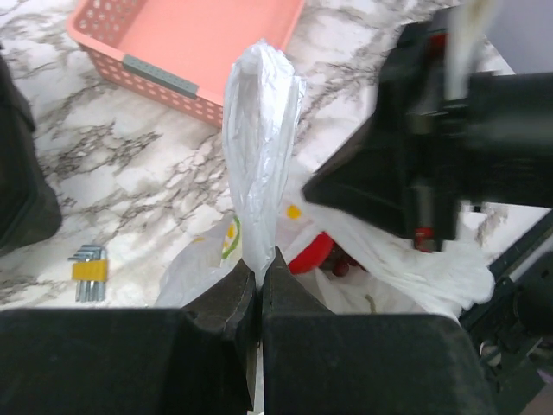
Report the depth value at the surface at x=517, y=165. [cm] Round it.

13 cm.

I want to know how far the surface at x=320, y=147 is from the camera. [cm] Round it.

45 cm.

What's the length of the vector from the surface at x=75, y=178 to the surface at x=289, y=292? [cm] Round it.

38 cm.

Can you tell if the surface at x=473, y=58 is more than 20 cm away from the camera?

No.

